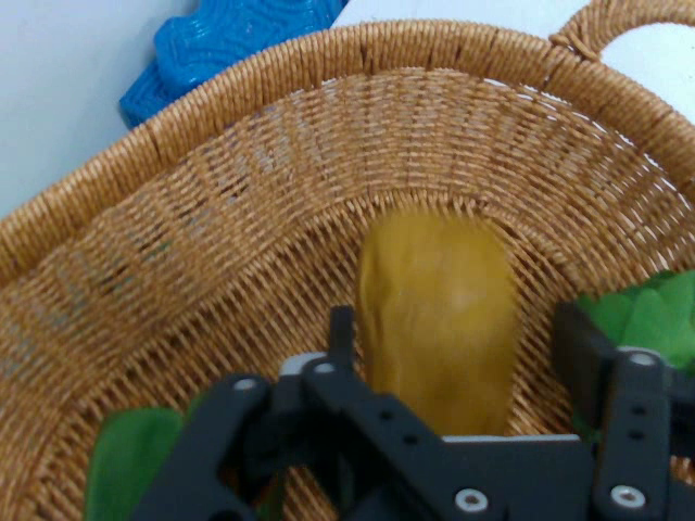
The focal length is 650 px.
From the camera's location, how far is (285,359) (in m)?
0.287

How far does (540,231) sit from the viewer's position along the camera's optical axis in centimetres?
31.0

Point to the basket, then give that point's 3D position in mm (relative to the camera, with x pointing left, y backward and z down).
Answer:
(217, 216), at (59, -296, -19)

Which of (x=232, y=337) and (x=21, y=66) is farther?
(x=21, y=66)

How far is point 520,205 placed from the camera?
314mm

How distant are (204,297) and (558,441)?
0.673 feet

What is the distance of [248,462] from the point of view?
0.133 metres

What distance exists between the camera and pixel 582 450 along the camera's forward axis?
115 mm

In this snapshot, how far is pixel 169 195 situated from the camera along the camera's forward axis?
279mm

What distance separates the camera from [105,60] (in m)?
0.479

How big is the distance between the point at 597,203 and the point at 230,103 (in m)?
0.170

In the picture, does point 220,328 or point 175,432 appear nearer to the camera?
point 175,432

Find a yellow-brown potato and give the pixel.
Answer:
(440, 315)

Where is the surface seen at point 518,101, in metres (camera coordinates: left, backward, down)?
(-0.077, -0.300, -0.072)

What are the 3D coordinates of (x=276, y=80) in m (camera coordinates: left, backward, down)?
(0.031, -0.280, -0.076)

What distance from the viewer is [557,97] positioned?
295 millimetres

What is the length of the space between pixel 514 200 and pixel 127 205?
0.574 ft

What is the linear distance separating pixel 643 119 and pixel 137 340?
23.7cm

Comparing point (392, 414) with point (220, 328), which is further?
point (220, 328)
